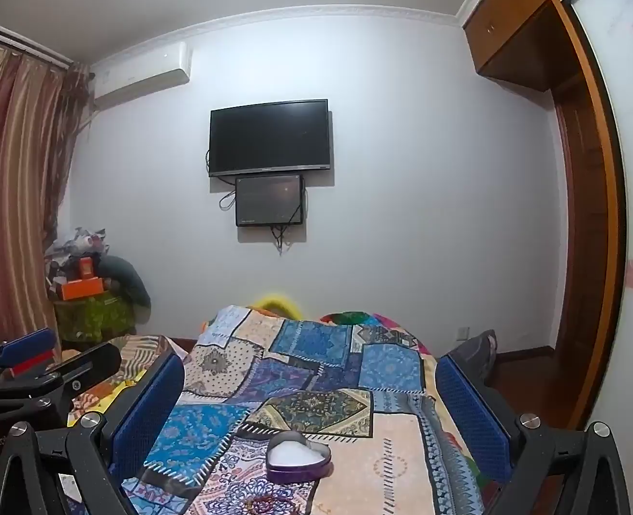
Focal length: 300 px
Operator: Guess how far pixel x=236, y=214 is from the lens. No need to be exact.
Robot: Roughly 168 cm.
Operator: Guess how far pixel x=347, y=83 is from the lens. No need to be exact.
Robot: Roughly 164 cm.
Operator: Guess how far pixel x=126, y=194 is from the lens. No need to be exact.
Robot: Roughly 177 cm.
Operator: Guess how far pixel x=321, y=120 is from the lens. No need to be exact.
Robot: Roughly 160 cm.
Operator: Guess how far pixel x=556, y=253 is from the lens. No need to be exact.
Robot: Roughly 166 cm.
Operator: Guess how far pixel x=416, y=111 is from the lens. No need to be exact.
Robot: Roughly 164 cm.
